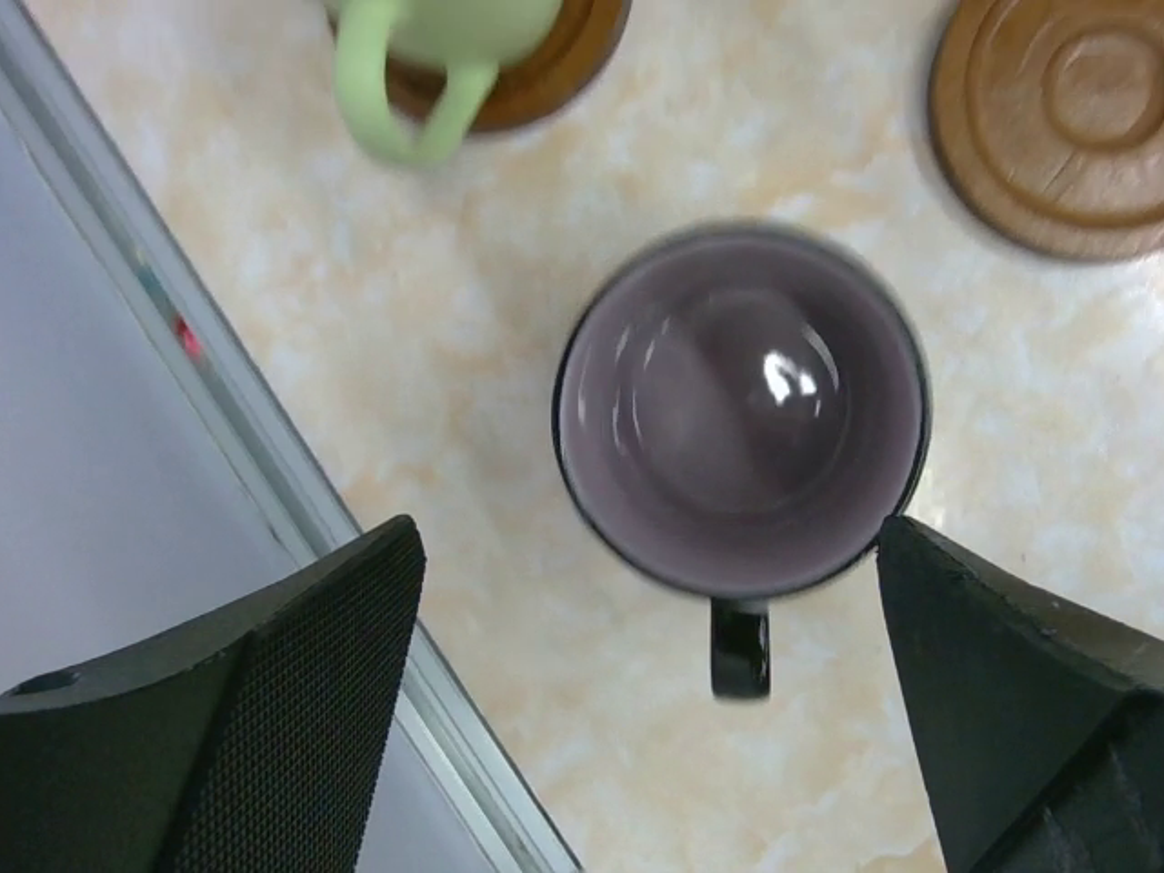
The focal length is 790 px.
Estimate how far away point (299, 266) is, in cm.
29.2
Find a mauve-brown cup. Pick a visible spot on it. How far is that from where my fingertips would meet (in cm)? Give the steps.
Where the fingertips would meet: at (649, 538), depth ≈ 14.9 cm
Mauve-brown cup: at (741, 408), depth ≈ 26.3 cm
Ahead = object depth - fingertip depth = 26.3 - 14.9 = 11.4 cm
Right of the fingertips ≈ 3.0 cm
Down from the fingertips ≈ -2.9 cm
Straight-line distance = sqrt(ahead^2 + right^2 + down^2) = sqrt(11.4^2 + 3.0^2 + (-2.9)^2) = 12.1 cm
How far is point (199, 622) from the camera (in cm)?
9.6
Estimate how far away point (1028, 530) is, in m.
0.269
